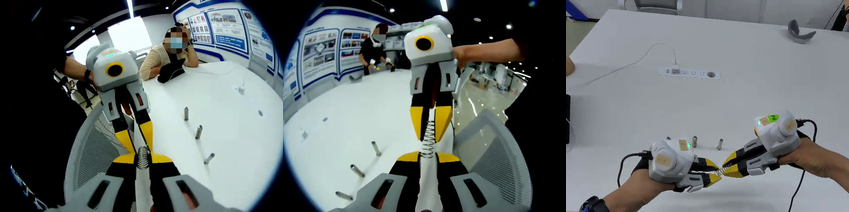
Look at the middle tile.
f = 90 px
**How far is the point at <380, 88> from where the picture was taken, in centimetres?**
67.4 cm.

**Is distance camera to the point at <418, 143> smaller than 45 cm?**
Yes.

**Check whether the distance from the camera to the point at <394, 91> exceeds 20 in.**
Yes.

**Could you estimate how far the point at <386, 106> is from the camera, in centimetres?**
46.5 cm.

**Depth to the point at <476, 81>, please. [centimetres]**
485.7 cm.

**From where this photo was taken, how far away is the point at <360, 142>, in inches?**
9.6 in.

